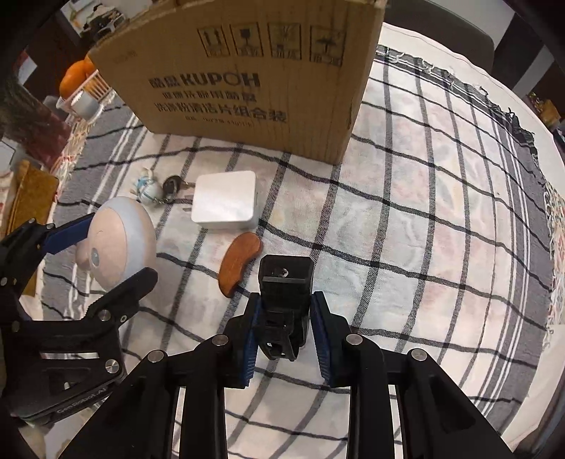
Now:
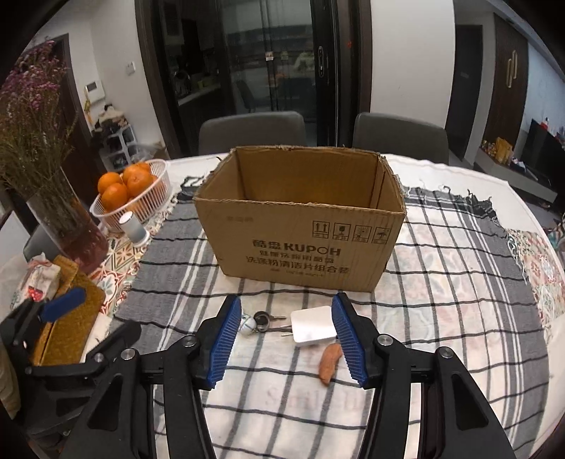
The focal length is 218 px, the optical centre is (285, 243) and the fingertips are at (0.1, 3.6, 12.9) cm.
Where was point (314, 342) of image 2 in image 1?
[224, 225]
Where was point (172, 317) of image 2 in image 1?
[96, 191]
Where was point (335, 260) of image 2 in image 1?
[258, 97]
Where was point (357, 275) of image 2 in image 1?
[304, 127]
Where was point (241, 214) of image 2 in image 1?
[122, 51]
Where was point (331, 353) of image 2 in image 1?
[241, 247]
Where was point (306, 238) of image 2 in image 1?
[201, 60]
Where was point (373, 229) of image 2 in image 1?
[305, 30]
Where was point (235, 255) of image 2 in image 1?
[144, 104]
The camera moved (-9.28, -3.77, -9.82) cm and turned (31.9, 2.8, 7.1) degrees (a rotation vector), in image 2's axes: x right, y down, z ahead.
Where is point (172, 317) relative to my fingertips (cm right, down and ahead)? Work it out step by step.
Match in image 1: (96, 191)
Lens distortion: too large to triangulate
Depth by eye ≈ 29.3 cm
Right of the camera ≈ -17.7 cm
Down from the camera ≈ 11.6 cm
Offset = (right, down, depth) - fingertips = (-17.7, 11.6, 29.3) - (0.1, 3.6, 12.9) = (-17.8, 8.0, 16.4) cm
Would the fingertips close on that exact spot? no
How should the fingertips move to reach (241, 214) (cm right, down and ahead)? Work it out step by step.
Match in image 1: (122, 51)
Lens distortion: too large to triangulate
Depth by eye ≈ 22.8 cm
Right of the camera ≈ -4.8 cm
Down from the camera ≈ -3.1 cm
Offset = (right, down, depth) - fingertips = (-4.8, -3.1, 22.8) - (0.1, 3.6, 12.9) = (-4.9, -6.7, 9.9) cm
Would the fingertips close on that exact spot? no
